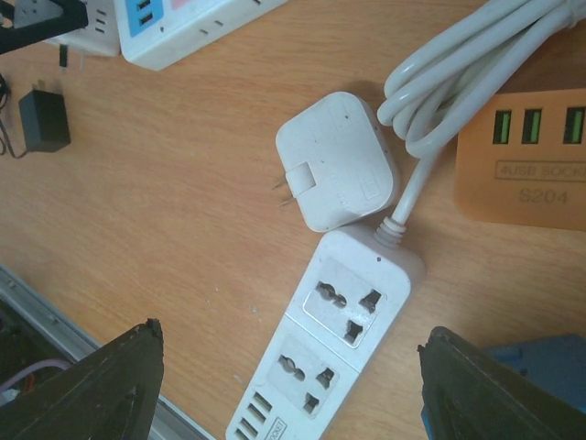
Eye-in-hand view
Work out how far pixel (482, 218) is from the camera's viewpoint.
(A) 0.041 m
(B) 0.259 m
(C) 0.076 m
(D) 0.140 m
D
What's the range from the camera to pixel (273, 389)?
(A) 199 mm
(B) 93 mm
A
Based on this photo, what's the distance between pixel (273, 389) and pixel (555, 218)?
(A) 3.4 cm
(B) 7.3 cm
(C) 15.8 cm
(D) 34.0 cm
C
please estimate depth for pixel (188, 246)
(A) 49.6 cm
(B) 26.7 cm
B
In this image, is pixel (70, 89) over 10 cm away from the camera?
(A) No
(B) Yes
B
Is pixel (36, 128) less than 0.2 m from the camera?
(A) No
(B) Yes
A
